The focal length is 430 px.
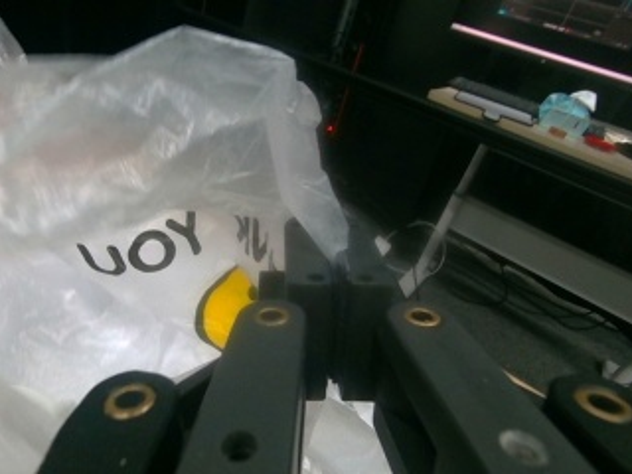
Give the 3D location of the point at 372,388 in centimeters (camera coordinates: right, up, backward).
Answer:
(1.0, -2.9, -8.2)

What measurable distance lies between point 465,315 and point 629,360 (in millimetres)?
503

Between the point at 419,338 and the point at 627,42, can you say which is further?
the point at 627,42

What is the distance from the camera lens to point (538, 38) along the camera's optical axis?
4.301 ft

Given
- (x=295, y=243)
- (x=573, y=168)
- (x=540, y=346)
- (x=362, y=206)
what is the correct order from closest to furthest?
(x=295, y=243) < (x=573, y=168) < (x=540, y=346) < (x=362, y=206)

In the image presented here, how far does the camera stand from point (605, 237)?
1.423m

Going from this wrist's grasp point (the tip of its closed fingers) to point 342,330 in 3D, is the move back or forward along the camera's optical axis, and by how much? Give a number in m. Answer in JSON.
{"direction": "back", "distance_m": 0.030}

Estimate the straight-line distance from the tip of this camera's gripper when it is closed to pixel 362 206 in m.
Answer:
1.923

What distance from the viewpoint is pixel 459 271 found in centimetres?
187.8

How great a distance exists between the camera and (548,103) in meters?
1.162

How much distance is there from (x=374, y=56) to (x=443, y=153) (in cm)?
63.6

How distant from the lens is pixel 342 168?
2.094 meters

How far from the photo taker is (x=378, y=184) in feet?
6.277

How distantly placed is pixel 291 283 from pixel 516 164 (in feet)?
5.101

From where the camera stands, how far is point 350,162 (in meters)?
2.044

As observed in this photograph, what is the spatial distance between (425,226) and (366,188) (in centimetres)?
37.6

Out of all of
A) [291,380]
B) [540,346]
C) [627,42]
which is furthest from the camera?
[540,346]

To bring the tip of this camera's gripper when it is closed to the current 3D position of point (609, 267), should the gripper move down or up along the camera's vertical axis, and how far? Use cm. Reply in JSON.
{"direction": "down", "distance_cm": 9.2}

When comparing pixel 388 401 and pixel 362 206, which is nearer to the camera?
pixel 388 401

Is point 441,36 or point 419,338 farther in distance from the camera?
point 441,36

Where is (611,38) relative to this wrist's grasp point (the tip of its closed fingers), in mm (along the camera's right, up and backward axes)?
(812, 555, -1121)

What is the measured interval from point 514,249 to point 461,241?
290 millimetres

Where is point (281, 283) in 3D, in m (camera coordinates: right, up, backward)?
(-0.007, -0.010, -0.088)

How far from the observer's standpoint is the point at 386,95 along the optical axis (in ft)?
3.425

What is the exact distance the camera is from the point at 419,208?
68.73 inches

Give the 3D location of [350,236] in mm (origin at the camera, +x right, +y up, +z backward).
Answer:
(8, 0, -98)

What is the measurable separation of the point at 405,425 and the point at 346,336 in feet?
0.059
